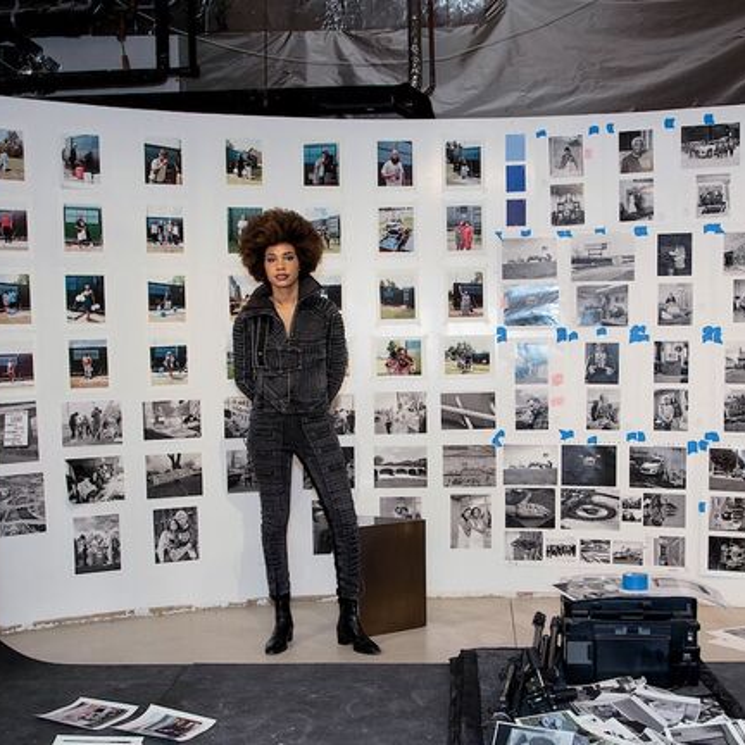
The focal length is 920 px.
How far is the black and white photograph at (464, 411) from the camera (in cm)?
456.2
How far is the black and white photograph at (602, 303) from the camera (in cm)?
449.2
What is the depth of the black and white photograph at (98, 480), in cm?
427.0
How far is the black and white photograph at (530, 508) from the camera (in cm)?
454.3
